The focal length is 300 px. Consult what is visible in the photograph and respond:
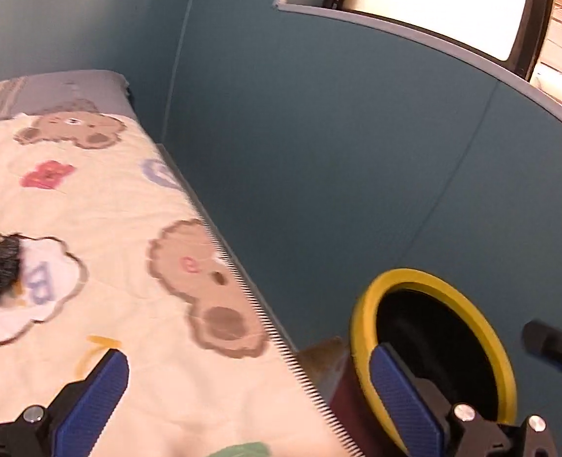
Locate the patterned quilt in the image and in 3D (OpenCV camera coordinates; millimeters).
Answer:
[160, 373], at (-92, 111, 200)

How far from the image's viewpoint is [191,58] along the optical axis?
1252 mm

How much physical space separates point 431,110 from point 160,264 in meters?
0.504

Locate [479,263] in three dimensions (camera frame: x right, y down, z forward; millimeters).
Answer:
(338, 47, 428)

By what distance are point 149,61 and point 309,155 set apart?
1.174 m

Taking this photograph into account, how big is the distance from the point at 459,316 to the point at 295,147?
0.566 metres

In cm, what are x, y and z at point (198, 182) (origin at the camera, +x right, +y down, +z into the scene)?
(-36.1, -21.1, 129.2)

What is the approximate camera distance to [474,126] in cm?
40.9

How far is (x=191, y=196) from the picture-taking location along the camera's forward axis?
4.339ft

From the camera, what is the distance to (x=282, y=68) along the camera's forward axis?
76.9 centimetres

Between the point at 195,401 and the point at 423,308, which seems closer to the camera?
the point at 195,401

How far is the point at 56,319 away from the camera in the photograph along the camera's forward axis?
0.204 m

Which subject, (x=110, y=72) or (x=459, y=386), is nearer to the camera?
(x=459, y=386)

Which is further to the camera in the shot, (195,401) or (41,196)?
(41,196)

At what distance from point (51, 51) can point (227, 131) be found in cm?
102.8

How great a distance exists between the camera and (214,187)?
1.173 m

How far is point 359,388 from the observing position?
24.9cm

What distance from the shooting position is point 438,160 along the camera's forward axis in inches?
18.76
